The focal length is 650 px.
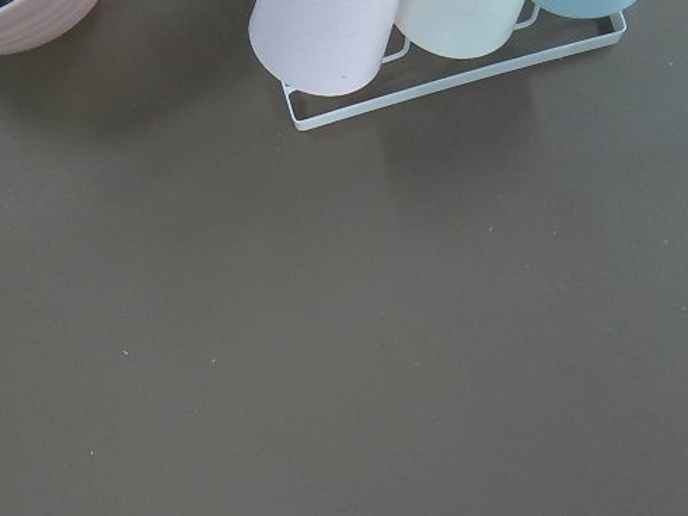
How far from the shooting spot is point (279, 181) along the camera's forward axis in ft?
1.44

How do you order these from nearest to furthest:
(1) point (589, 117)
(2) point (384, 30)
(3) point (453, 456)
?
(2) point (384, 30)
(3) point (453, 456)
(1) point (589, 117)

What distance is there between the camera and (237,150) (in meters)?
0.44

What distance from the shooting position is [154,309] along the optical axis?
1.400ft

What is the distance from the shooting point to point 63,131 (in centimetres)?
45.4

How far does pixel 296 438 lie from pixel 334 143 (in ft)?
0.64

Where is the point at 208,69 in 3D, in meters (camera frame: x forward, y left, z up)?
(0.456, 0.095, 0.131)

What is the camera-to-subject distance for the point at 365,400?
16.06 inches

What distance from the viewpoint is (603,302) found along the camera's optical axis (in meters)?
0.41

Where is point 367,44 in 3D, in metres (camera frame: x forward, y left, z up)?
(0.332, -0.012, 0.108)

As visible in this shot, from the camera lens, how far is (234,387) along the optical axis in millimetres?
414

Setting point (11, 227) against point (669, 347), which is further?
point (11, 227)

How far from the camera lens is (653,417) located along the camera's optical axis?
1.299 feet

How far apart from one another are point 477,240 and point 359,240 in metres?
0.08

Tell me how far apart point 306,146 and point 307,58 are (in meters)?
0.11

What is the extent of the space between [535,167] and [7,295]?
0.36 metres

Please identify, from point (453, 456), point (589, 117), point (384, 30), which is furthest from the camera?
point (589, 117)

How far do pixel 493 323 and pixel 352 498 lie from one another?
0.14 m

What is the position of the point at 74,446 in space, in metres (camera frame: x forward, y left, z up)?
(0.413, 0.172, -0.121)

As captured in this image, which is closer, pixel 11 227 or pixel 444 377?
pixel 444 377

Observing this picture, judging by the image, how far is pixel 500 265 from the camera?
0.42 metres

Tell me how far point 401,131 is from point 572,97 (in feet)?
0.38

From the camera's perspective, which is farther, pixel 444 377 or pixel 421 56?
pixel 421 56
